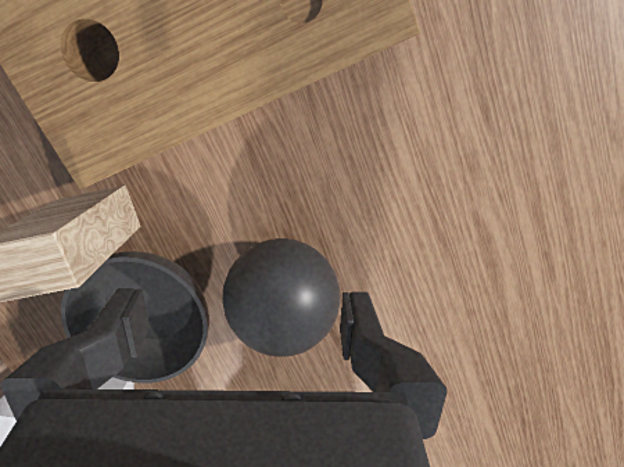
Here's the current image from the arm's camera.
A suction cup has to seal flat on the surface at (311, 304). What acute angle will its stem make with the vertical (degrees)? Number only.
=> 36
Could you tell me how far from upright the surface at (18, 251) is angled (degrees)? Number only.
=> 90
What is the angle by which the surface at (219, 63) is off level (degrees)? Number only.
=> 0
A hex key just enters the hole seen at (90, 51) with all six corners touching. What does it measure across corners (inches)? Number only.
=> 1.0
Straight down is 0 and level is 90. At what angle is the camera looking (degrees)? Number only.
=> 20
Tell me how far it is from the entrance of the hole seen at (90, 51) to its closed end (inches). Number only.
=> 1.4
